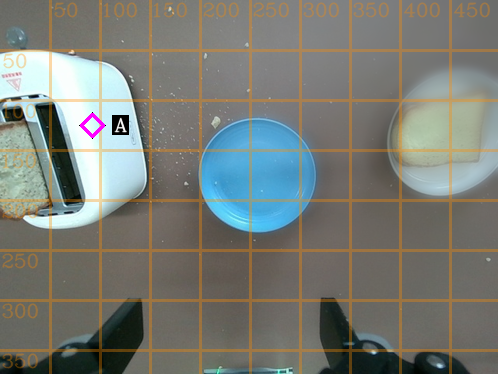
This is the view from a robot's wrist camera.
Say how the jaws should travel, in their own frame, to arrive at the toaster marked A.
7.4 inches to the left; 4.9 inches up; 8.8 inches forward

